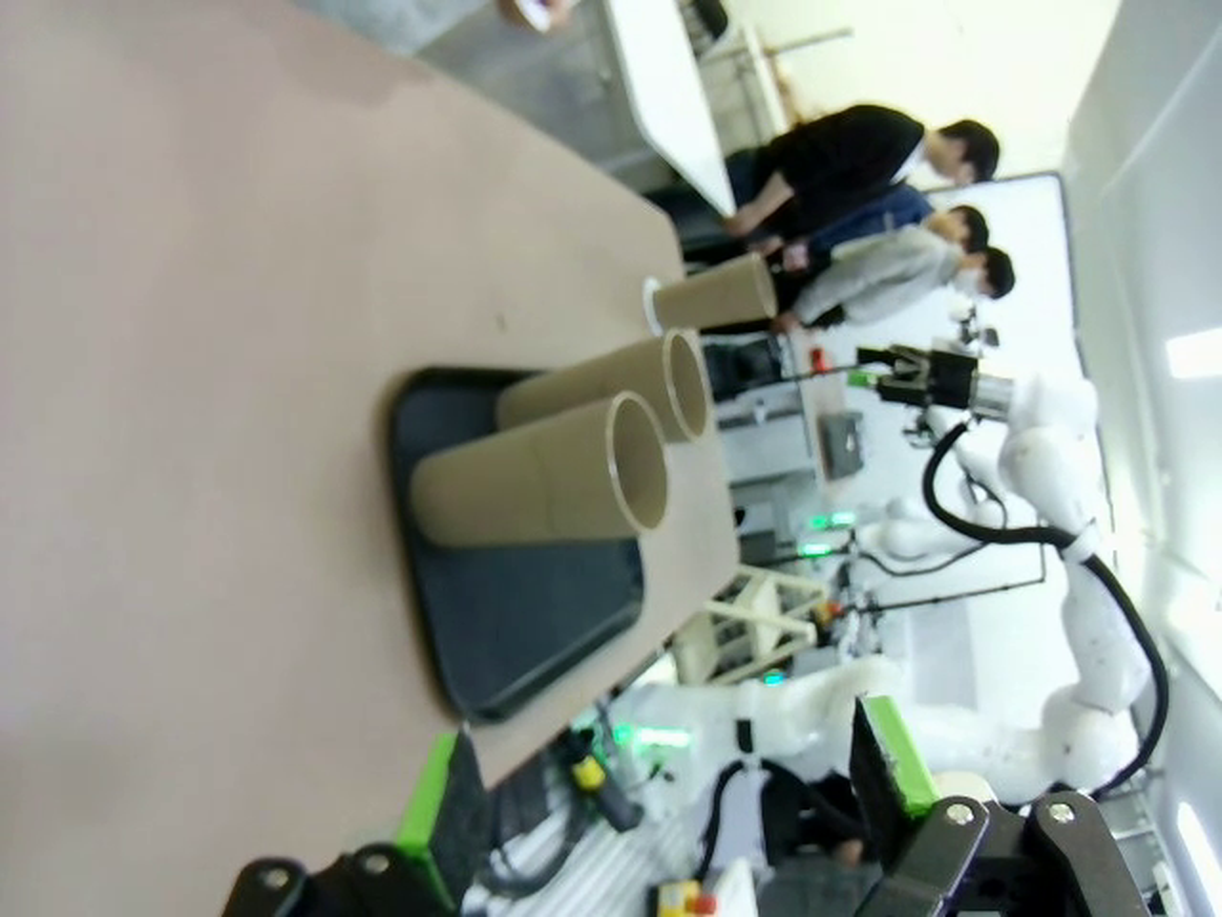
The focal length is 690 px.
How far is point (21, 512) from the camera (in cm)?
22.0
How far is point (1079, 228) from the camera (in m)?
3.208
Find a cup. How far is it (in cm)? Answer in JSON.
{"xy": [575, 476], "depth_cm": 38.9}
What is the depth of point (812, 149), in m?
1.743
